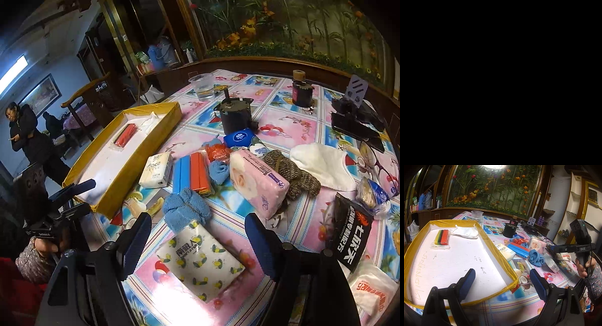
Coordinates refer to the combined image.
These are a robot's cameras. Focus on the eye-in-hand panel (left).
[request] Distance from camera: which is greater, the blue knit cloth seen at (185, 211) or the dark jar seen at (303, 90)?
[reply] the dark jar
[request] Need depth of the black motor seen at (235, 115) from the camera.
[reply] about 244 mm
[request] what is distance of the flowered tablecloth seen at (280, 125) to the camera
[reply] about 274 mm
